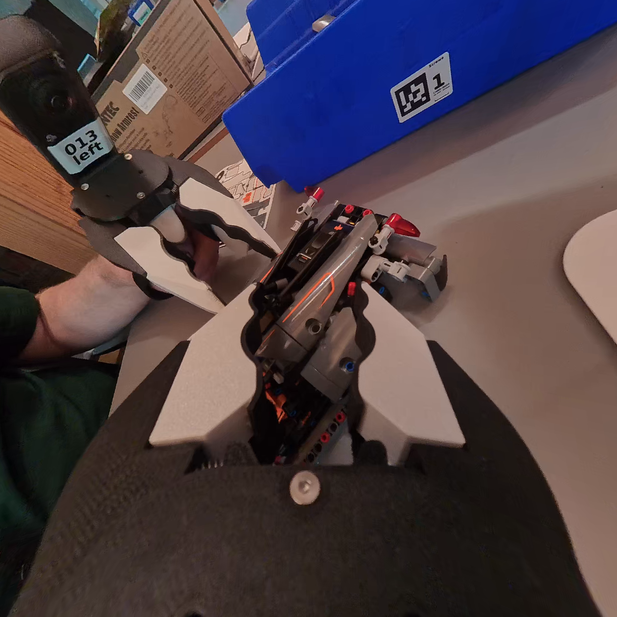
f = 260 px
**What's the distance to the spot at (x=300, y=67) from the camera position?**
6.9 inches.

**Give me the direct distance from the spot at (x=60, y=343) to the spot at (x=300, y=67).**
18.4 inches.

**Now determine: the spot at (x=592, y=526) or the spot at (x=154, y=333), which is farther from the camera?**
The spot at (x=154, y=333).

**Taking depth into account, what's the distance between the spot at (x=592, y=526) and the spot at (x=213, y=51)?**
25.0 inches.

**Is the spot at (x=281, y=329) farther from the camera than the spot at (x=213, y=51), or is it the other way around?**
The spot at (x=213, y=51).

